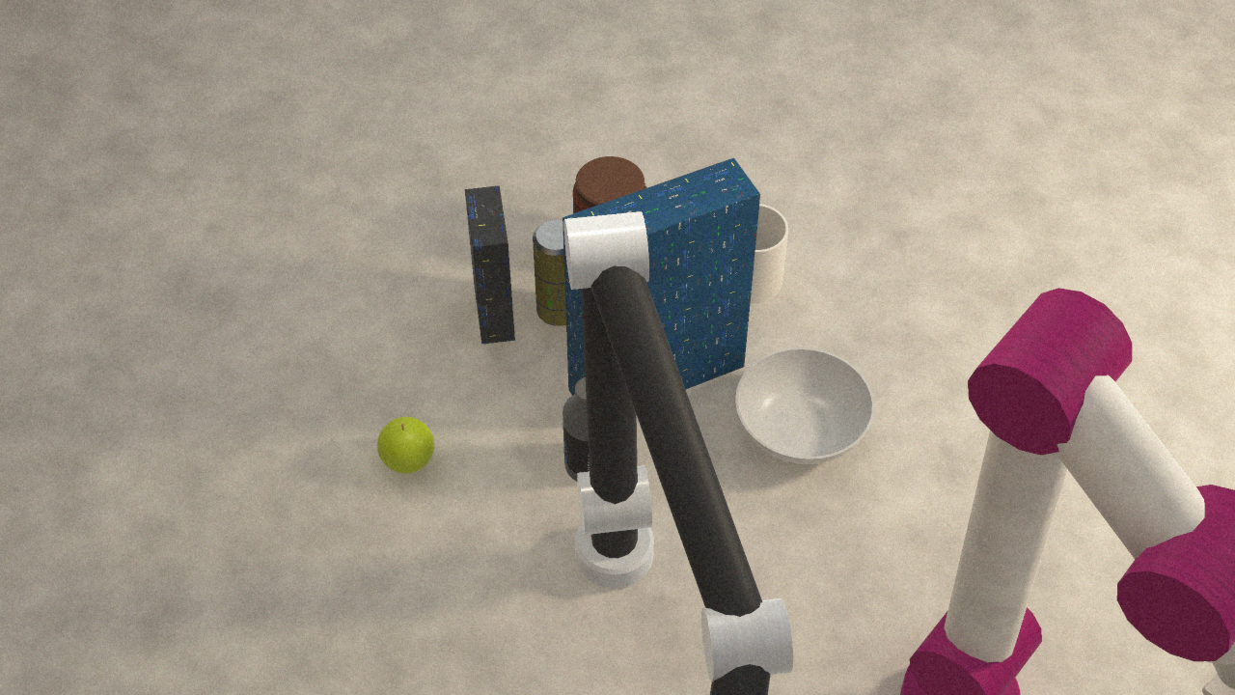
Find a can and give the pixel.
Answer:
[550,272]

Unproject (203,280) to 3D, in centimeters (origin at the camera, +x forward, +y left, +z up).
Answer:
(208.3, 49.7, 8.0)

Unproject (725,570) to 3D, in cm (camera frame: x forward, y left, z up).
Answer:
(147.6, -9.1, -19.0)

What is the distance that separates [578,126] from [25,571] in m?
0.880

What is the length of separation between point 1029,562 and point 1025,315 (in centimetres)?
25.5

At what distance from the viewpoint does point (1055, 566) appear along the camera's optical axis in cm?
183.6

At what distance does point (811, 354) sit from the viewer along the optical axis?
1.957 m

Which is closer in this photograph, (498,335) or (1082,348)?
(1082,348)

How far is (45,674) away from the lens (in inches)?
69.13

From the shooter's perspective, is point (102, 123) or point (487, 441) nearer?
point (487, 441)

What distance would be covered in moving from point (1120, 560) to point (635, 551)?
1.693 ft

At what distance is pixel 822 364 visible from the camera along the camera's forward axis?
196.0 cm

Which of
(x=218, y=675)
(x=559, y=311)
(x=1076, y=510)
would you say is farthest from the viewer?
(x=559, y=311)

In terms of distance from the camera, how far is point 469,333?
2032mm

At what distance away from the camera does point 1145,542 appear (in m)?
1.254

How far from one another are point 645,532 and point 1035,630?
1.364 ft

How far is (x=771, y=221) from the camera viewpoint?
2046 millimetres

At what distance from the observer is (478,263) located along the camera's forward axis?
191.0 centimetres
